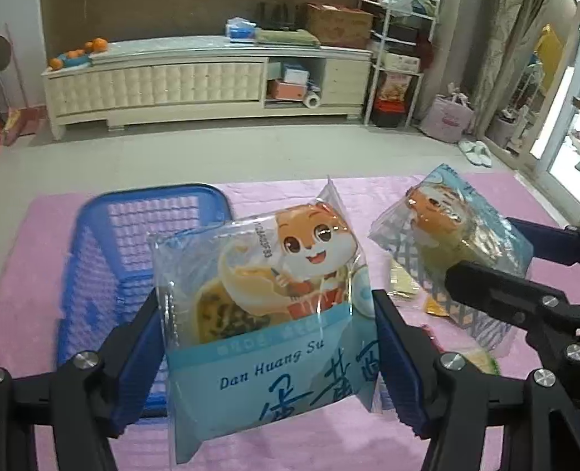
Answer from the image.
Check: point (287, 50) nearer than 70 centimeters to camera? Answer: no
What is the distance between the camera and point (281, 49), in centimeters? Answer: 148.1 centimeters
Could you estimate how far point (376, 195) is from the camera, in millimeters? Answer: 644 millimeters
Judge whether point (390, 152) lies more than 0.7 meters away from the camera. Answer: yes
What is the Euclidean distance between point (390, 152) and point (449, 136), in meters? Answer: 0.502 meters
